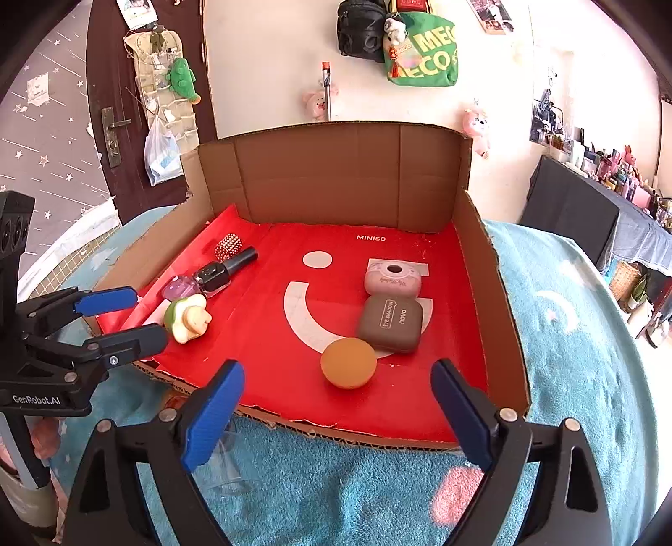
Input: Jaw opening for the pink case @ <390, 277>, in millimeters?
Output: About 49 millimeters.
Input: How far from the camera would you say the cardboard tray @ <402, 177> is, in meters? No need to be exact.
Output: About 0.27 meters.
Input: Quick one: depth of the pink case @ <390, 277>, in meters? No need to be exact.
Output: About 0.22 meters.
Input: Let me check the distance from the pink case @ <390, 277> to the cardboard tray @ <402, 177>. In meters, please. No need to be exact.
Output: About 0.13 meters.
